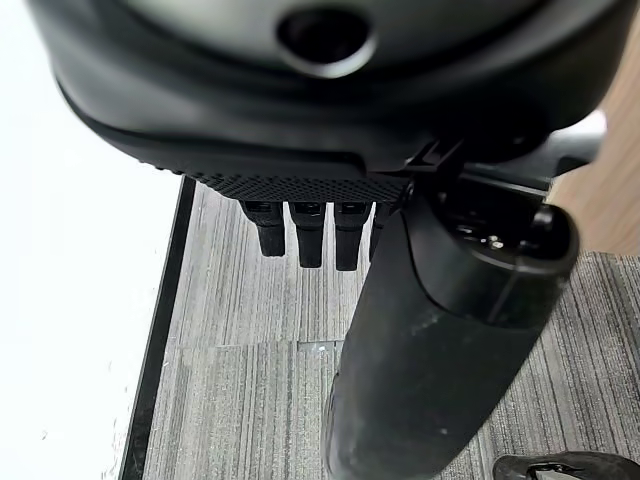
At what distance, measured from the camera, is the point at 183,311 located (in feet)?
2.36

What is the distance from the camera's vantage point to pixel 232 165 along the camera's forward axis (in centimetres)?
6.4

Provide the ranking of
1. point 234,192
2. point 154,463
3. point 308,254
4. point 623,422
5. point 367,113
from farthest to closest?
1. point 154,463
2. point 623,422
3. point 308,254
4. point 234,192
5. point 367,113

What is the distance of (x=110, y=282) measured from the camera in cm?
62.9

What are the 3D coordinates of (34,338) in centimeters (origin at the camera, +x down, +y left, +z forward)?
(14.1, 48.8, 49.3)

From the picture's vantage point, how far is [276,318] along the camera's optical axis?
63.8 centimetres

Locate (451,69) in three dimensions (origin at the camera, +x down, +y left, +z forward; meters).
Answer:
(-0.026, -0.017, 0.044)

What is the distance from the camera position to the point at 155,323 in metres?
0.71

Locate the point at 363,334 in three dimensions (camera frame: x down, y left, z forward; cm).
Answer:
(2.0, -0.7, 7.2)

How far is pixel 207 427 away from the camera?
23.45 inches

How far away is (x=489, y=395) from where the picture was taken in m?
0.06

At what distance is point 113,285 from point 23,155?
0.27 m

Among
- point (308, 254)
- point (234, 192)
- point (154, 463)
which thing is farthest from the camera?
point (154, 463)

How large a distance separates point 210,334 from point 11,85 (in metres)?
0.57

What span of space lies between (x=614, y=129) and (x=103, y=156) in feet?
2.77

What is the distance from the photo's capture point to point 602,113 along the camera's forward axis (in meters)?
0.26

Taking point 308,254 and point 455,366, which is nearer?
point 455,366

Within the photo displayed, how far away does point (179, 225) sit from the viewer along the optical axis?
82.1cm

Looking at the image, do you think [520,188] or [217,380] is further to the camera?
[217,380]

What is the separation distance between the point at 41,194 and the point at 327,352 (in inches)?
22.95

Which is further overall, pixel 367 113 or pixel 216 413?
pixel 216 413

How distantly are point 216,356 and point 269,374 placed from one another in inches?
5.30

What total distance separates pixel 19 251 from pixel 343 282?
0.55 metres
